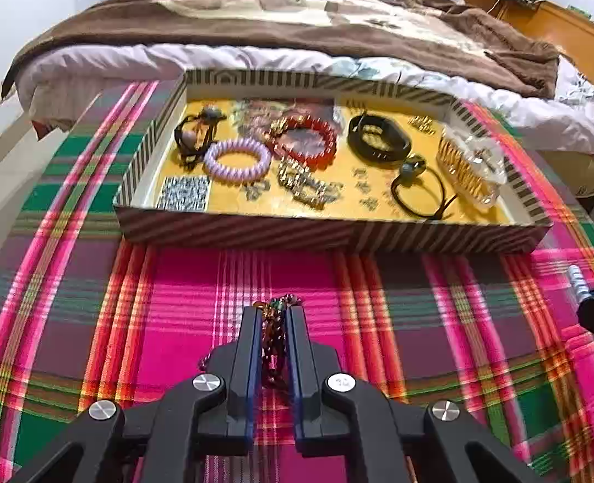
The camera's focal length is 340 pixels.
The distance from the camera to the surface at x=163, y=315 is 0.178 meters.
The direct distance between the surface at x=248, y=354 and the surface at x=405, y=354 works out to 0.119 meters.
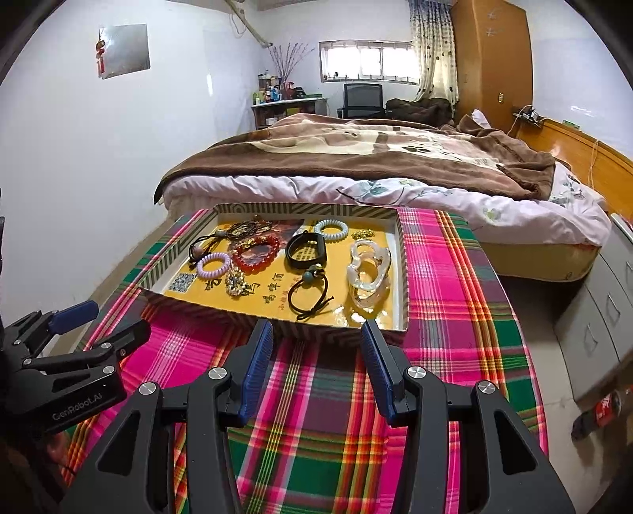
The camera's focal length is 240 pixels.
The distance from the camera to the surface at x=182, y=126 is 1.405 meters.
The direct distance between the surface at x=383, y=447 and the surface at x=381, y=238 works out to 0.285 meters.
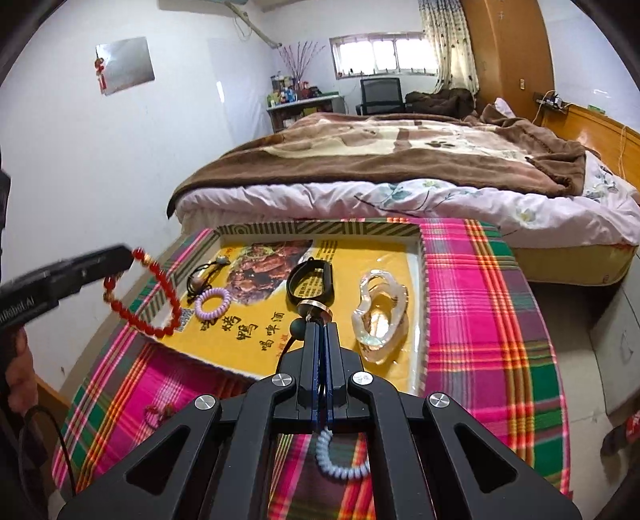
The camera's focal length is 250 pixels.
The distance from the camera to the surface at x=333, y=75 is 2.120 meters.
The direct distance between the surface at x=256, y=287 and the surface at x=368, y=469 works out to 0.243 meters.
